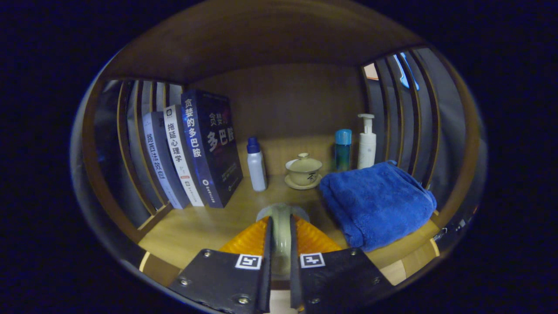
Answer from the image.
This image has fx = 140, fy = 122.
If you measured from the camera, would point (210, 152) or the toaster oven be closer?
I don't see any toaster oven in this image.
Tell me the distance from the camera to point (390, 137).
around 0.255 m
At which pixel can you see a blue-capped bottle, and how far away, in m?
(343, 149), 0.294 m
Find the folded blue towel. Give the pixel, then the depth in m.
(377, 202), 0.159 m
